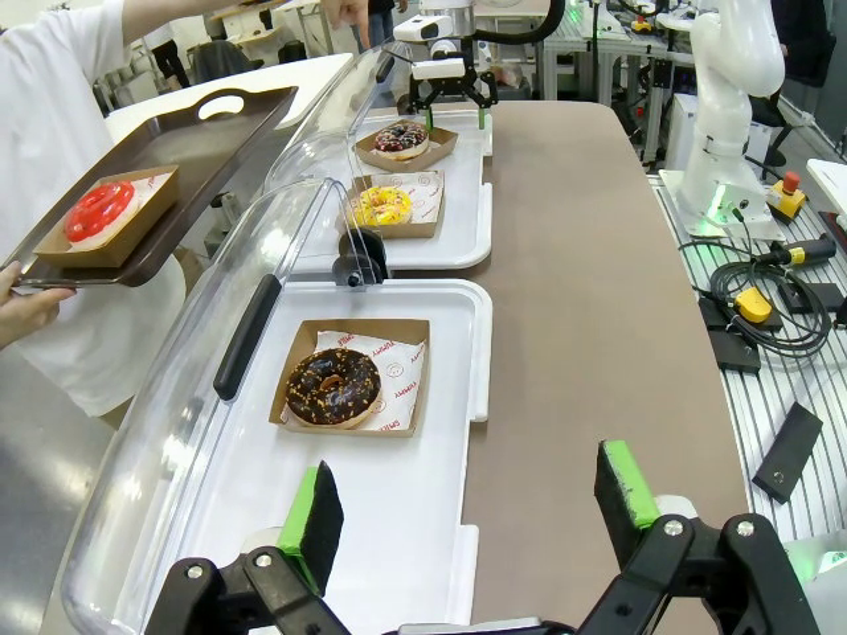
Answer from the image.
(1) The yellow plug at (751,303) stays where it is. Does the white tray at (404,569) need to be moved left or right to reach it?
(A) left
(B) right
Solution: B
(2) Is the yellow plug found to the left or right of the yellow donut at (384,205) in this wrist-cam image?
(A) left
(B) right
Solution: B
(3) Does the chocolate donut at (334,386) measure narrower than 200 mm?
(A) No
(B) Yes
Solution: B
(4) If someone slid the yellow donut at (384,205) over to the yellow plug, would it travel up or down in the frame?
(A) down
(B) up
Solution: A
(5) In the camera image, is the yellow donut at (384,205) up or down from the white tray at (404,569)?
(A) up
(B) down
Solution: A
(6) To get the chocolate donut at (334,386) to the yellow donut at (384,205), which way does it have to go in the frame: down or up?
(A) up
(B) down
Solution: A
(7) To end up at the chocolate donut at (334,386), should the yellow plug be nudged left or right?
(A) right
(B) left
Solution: B
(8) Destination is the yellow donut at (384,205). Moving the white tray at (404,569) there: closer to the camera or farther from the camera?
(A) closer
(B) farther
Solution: B
